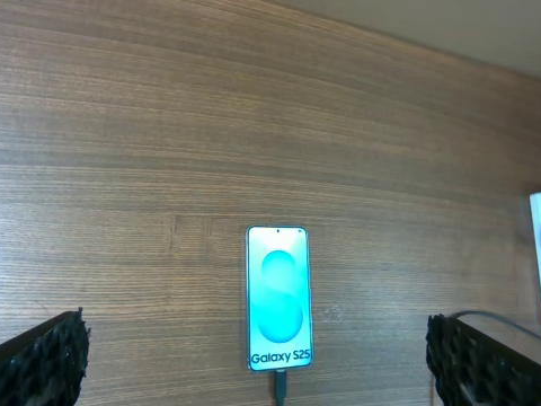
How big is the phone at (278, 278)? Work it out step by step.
Actual size ≈ 14.5 cm
Opposite edges: (277, 226), (281, 368)
Size in the image = √((281 − 277)² + (368 − 226)²) = 142 px
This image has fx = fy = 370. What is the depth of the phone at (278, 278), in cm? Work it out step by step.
Distance = focal length × actual size ÷ size in the image = 370 × 14.5 ÷ 142 = 37.8 cm
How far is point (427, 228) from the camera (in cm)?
48.0
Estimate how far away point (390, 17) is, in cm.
49.4
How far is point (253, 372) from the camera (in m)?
0.366
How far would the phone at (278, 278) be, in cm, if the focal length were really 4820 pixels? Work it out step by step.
Distance = focal length × actual size ÷ size in the image = 4820 × 14.5 ÷ 142 = 492.2 cm
